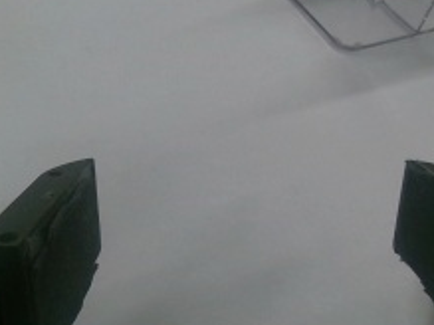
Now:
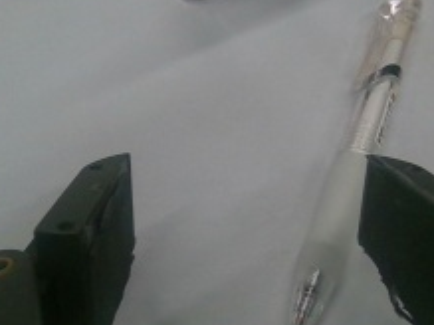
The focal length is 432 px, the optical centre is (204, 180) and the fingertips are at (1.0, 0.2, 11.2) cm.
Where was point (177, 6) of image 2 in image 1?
[328, 55]
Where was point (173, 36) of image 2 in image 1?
[321, 81]
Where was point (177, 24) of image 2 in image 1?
[326, 71]
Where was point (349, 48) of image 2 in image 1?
out of view
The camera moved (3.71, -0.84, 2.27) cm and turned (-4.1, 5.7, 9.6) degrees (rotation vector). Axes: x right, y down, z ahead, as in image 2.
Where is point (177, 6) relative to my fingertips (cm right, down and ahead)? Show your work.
Match in image 1: (328, 55)
Lens distortion: small
With the camera's turn undone = (328, 55) rotated by (4.1, -5.7, -9.6) degrees = (260, 8)
Parallax in x = 260 - 177 = 83 px
Pixels from centre = 260 - 204 = 56 px
Depth = (focal length * move right - pixels from centre * move ahead) / parallax = (432 * 3.71 - 56 * 2.27) / 83 = (1602.72 - 127.12) / 83 = 1475.6 / 83 = 17.8 cm
Right of the camera = (x - centre x) * depth / focal length = (177 - 204) * 17.8 / 432 = -1.1 cm
Down from the camera = (y - centre y) * depth / focal length = (6 - 180) * 17.8 / 432 = -7.2 cm
Offset = (right, down, depth) - fingertips = (-1.1, -7.2, 17.8) - (1.0, 0.2, 11.2) = (-2.1, -7.4, 6.6) cm
Is that point where the fingertips would close? no
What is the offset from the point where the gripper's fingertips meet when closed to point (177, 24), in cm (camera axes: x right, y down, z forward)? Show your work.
Match in image 1: (326, 71)
Lens distortion: small
With the camera's turn undone = (326, 71) rotated by (4.1, -5.7, -9.6) degrees = (261, 25)
Parallax in x = 261 - 177 = 84 px
Pixels from centre = 261 - 204 = 57 px
Depth = (focal length * move right - pixels from centre * move ahead) / parallax = (432 * 3.71 - 57 * 2.27) / 84 = (1602.72 - 129.39) / 84 = 1473.33 / 84 = 17.5 cm
Right of the camera = (x - centre x) * depth / focal length = (177 - 204) * 17.5 / 432 = -1.1 cm
Down from the camera = (y - centre y) * depth / focal length = (24 - 180) * 17.5 / 432 = -6.3 cm
Offset = (right, down, depth) - fingertips = (-1.1, -6.3, 17.5) - (1.0, 0.2, 11.2) = (-2.1, -6.5, 6.3) cm
Is that point where the fingertips would close? no
